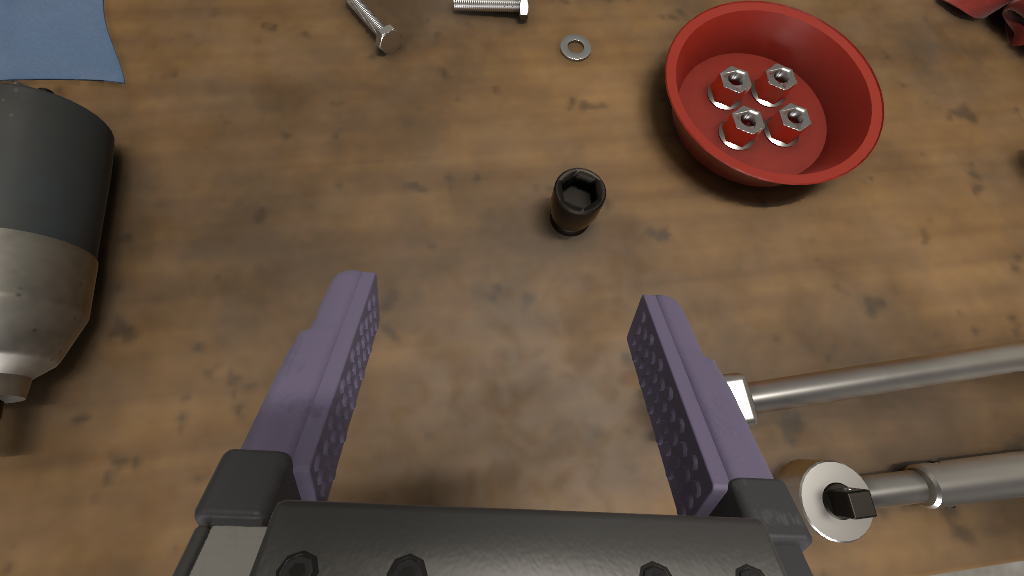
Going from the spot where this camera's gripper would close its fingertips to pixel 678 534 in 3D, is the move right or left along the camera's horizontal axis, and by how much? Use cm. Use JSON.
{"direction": "right", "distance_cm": 2.4}

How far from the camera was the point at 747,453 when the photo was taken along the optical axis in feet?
0.297

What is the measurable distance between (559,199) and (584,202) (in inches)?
1.04

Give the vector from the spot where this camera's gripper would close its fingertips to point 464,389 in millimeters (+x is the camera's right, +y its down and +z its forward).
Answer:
(-27, 54, 152)

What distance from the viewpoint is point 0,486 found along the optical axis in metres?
0.253

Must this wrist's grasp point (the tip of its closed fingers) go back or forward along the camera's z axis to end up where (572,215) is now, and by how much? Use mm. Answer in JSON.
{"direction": "forward", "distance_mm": 153}

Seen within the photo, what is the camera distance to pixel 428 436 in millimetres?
273

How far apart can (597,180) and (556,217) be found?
0.033 meters

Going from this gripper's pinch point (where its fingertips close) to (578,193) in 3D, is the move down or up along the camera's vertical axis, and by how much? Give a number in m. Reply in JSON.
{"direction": "up", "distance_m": 0.065}

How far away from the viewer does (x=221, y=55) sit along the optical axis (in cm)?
34.5

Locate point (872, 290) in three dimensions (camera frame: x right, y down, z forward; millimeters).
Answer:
(238, 2, 317)

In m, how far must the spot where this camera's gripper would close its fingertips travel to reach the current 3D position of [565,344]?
0.170

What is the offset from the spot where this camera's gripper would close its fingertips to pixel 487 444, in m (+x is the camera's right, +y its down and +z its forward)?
(-0.013, 0.084, 0.143)

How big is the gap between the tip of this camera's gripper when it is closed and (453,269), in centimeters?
17.9

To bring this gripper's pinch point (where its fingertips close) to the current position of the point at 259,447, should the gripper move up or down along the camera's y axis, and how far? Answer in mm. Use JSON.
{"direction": "down", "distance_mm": 21}

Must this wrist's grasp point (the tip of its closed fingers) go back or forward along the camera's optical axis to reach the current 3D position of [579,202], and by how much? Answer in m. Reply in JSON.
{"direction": "forward", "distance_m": 0.171}

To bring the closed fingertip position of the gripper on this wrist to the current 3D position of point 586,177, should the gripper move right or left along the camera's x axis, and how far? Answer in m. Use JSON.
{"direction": "right", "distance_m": 0.046}

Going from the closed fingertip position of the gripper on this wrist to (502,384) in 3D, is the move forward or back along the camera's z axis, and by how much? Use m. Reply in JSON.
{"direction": "forward", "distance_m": 0.154}

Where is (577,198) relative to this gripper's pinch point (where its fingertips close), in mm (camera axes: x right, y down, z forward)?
(42, -61, 172)
